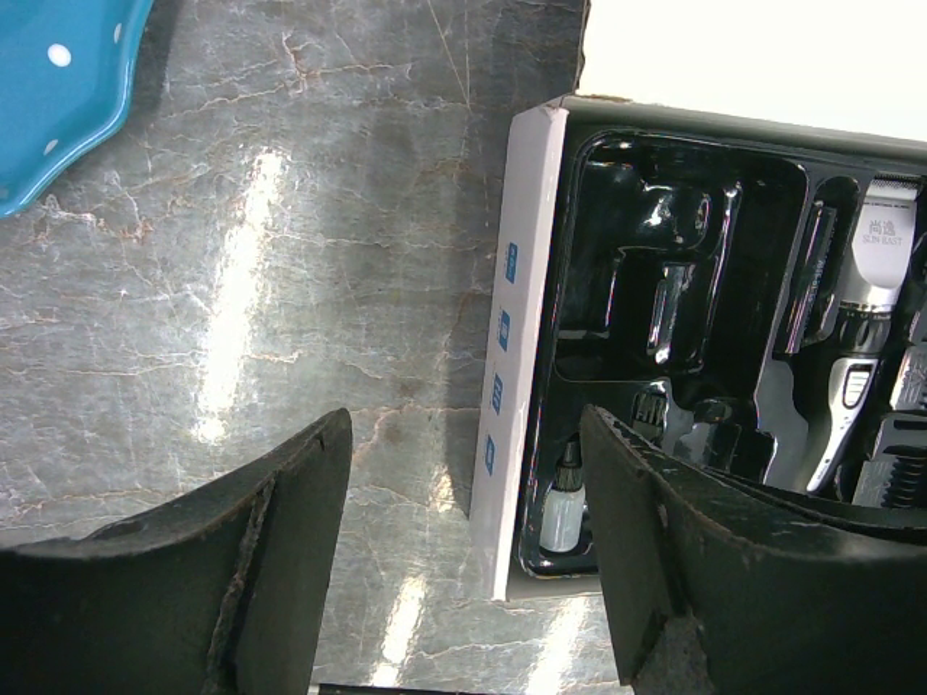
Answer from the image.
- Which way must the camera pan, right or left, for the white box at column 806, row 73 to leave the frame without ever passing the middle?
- left
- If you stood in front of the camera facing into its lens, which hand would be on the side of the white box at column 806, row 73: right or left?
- left
